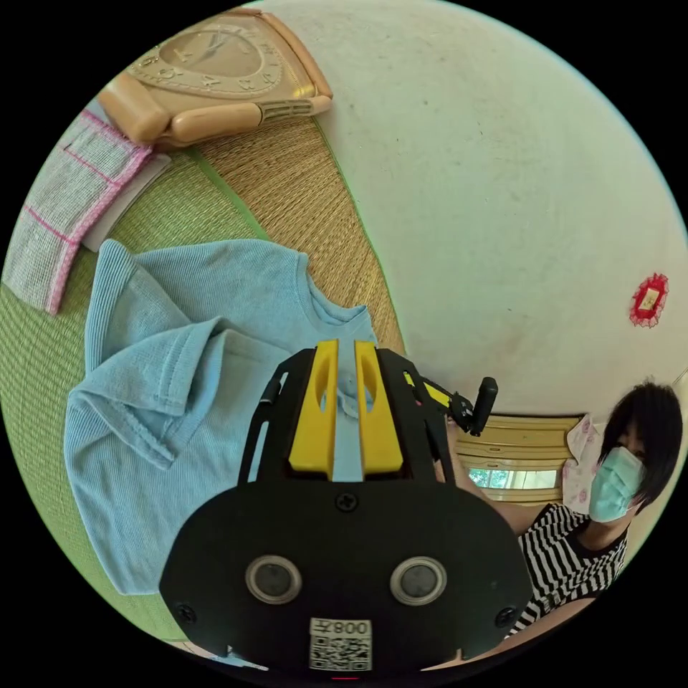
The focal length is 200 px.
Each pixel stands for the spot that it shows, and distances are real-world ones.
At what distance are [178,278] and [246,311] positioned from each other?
9.3cm

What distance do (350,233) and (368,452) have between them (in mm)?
492

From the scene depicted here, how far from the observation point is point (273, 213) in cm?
24.4

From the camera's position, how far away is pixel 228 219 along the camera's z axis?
18.6 cm

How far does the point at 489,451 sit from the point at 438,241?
6.021ft

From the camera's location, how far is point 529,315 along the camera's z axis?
0.55 metres

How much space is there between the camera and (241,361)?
22.6cm

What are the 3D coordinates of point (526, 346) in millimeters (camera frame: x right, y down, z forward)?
(788, -15, 688)

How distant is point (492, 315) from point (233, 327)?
2.584 feet

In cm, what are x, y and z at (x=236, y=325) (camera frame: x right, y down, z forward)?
(-13.5, -3.0, 22.1)

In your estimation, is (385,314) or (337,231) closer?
(337,231)

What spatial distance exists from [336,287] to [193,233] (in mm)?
293

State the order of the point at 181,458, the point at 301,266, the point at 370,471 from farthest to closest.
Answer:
1. the point at 301,266
2. the point at 181,458
3. the point at 370,471

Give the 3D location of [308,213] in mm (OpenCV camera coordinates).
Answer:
(-72, -242, 308)

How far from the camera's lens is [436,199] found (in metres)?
0.37

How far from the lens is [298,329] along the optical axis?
310 millimetres

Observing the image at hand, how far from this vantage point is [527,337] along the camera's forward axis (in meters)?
0.64

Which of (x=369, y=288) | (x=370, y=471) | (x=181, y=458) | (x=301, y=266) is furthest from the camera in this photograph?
(x=369, y=288)

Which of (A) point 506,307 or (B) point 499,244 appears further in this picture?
(A) point 506,307

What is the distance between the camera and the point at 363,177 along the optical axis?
38.0 cm

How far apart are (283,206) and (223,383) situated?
26.9cm

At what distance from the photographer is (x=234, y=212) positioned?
0.19 m

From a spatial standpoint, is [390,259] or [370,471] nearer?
[370,471]
